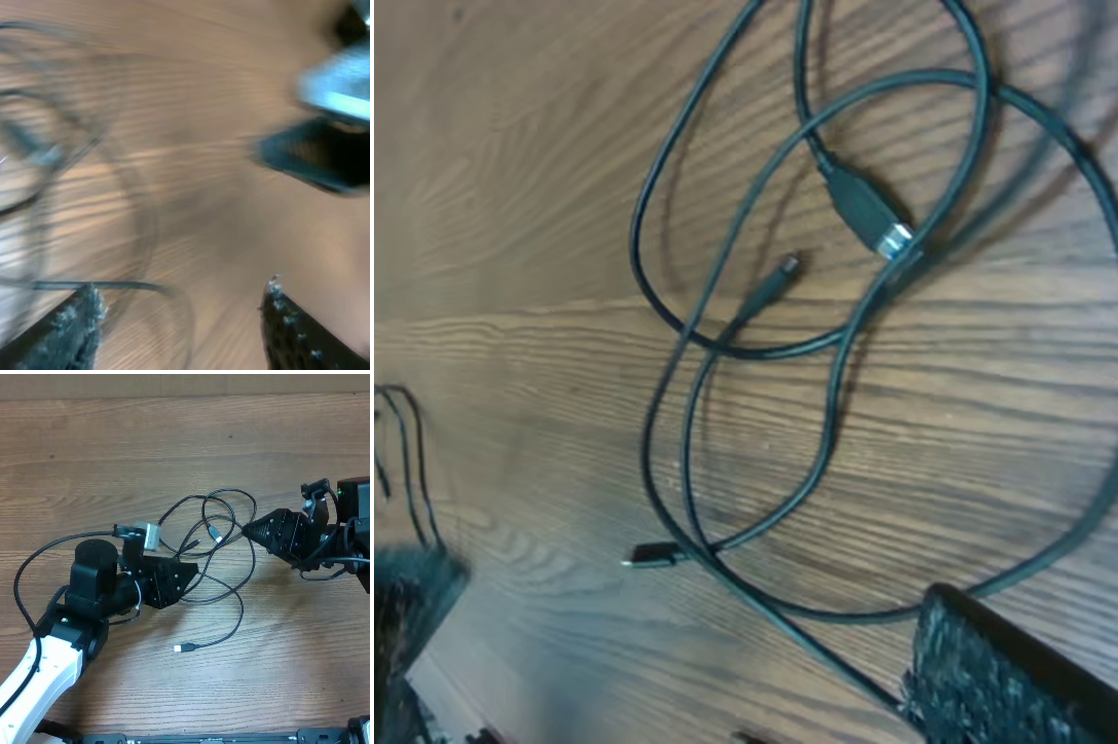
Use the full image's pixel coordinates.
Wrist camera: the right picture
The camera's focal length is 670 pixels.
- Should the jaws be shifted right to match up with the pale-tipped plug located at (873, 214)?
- yes
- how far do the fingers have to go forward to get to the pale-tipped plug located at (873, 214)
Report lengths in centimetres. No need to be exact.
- 16 centimetres
